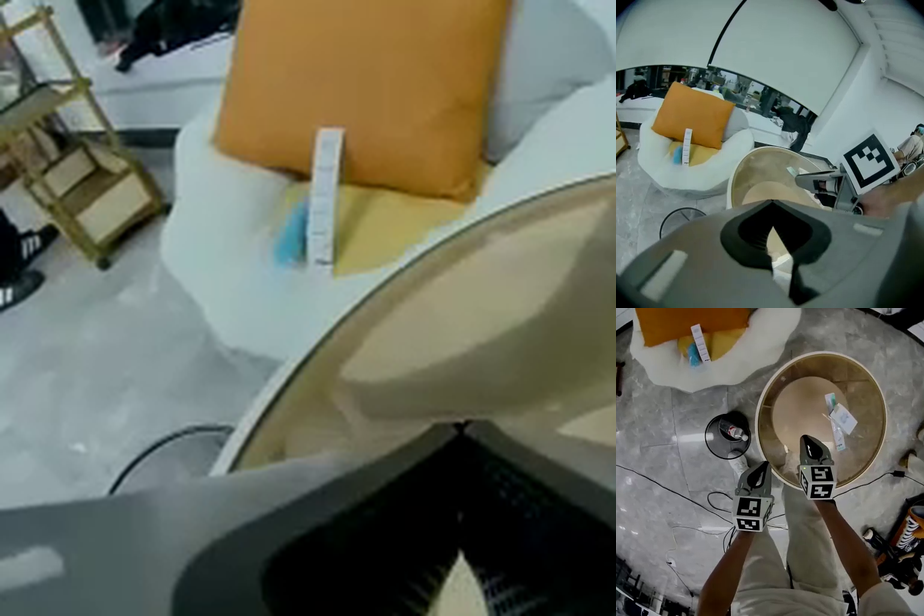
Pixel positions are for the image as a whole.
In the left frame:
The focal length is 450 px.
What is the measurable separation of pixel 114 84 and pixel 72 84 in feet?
1.86

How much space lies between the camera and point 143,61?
1521 millimetres

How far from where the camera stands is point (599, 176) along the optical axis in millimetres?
278

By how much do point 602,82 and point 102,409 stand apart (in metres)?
1.11

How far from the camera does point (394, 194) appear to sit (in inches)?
27.56

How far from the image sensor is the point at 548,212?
29.1cm

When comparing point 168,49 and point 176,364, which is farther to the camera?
point 168,49

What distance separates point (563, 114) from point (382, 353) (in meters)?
0.48

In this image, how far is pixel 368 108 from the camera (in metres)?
0.64

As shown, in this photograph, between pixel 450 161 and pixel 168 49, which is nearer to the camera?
pixel 450 161

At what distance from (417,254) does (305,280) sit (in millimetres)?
421

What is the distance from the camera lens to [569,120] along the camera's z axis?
51.0 centimetres

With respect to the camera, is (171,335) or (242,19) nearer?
(242,19)

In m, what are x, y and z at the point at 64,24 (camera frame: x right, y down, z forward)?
(-1.275, -1.254, 1.930)

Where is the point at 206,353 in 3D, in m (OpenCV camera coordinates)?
(-0.206, 0.092, 0.974)

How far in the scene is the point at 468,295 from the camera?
30.8 centimetres

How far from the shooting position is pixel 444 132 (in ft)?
1.99
